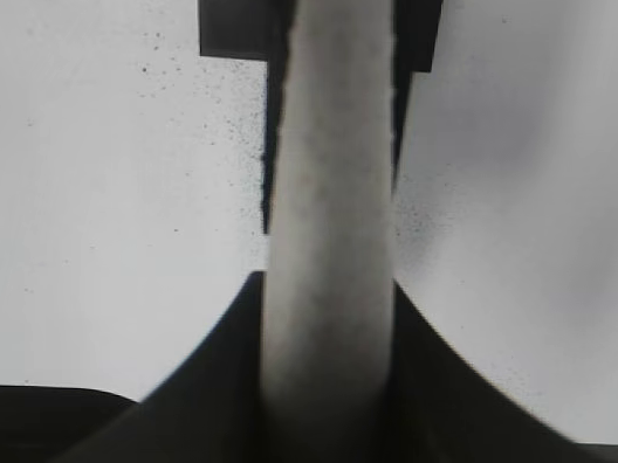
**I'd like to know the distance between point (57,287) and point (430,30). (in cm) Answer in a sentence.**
Point (430,30) lies at a distance from point (57,287) of about 18.3 cm.

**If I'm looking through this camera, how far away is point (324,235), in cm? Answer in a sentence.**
Seen from the camera, point (324,235) lies at a depth of 9.1 cm.

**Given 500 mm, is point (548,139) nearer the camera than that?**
yes

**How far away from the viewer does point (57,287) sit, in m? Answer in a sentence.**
The camera sees point (57,287) at a depth of 0.249 m.

